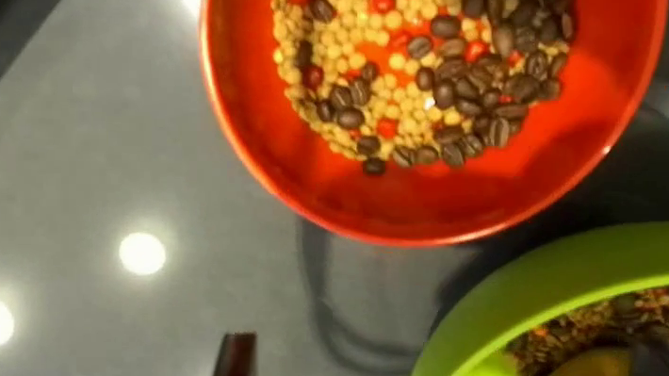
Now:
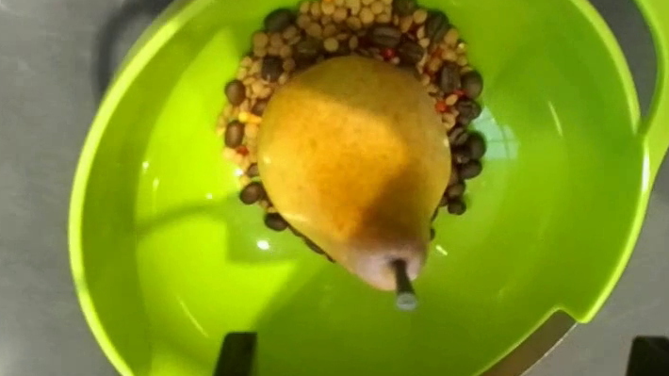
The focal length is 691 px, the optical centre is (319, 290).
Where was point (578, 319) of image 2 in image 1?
out of view
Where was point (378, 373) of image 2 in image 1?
out of view
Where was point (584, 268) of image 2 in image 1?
out of view
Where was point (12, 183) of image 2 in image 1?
out of view
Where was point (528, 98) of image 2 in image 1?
out of view
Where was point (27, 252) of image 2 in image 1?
out of view
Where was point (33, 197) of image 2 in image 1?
out of view
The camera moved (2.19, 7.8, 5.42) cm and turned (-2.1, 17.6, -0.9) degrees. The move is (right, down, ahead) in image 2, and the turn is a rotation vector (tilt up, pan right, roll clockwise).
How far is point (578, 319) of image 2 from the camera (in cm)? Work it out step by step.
Match in image 1: out of view, so can't triangulate
Estimated depth ≈ 25.9 cm
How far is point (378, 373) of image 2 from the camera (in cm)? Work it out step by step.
Match in image 1: out of view, so can't triangulate
Estimated depth ≈ 29.6 cm
